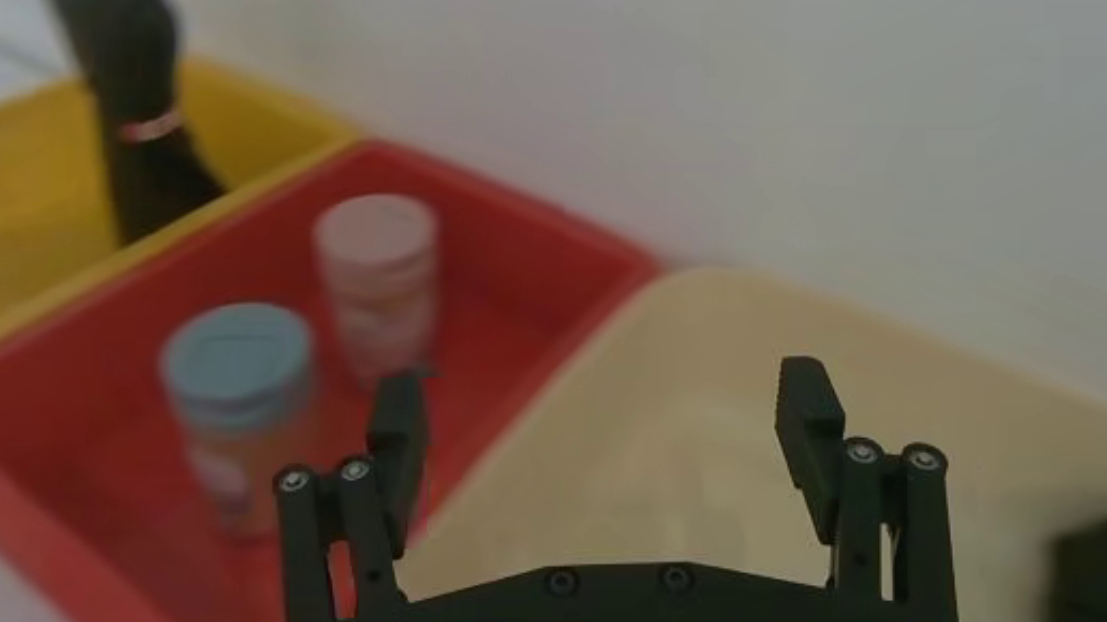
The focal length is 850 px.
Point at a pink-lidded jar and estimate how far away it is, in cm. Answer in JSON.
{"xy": [376, 239], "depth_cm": 35.9}
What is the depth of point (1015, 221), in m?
0.306
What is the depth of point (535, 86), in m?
0.401
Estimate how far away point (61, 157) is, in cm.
48.3
